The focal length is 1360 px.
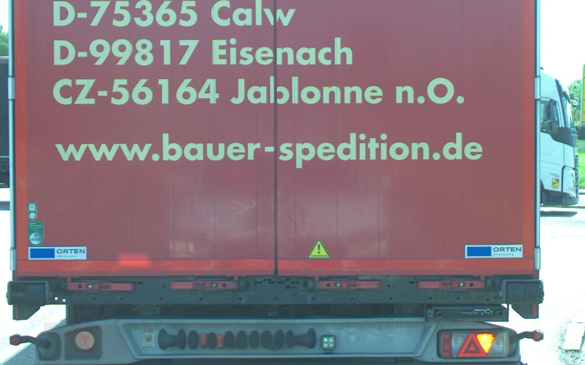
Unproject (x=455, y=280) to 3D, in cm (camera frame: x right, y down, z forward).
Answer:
(79, 47, 652)

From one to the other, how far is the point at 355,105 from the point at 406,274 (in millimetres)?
864

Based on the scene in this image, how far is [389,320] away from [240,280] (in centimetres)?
235

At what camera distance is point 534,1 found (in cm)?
642

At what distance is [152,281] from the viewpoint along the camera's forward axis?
21.5 ft

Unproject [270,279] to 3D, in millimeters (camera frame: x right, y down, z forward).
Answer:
(-107, 463, 6477)

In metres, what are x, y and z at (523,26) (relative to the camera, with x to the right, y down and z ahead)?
(1.10, -0.74, 6.45)

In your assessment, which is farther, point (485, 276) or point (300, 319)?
point (300, 319)

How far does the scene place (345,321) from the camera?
8678 mm

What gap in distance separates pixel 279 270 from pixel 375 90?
973 mm

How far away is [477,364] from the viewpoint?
6639 mm

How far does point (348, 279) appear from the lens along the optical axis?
644cm

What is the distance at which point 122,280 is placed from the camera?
6.50 m

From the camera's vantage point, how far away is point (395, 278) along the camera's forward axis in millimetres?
6485

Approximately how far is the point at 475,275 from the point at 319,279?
2.47 feet

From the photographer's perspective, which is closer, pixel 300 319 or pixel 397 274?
pixel 397 274

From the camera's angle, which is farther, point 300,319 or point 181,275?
point 300,319

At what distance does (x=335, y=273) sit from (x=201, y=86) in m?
1.09

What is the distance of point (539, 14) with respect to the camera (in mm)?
6440

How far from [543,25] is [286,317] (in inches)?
145

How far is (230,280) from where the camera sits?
655cm
